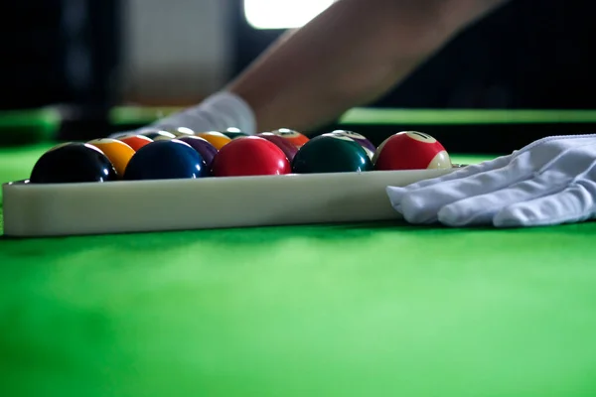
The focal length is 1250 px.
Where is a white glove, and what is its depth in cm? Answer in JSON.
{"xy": [212, 115], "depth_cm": 132.9}
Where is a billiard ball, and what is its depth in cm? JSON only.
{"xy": [73, 165], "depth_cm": 89.0}
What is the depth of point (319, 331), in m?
0.629
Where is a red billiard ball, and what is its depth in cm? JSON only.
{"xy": [250, 159], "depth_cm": 91.9}
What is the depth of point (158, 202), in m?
0.861
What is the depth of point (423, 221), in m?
0.858
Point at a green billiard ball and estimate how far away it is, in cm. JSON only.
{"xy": [331, 156], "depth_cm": 92.6}
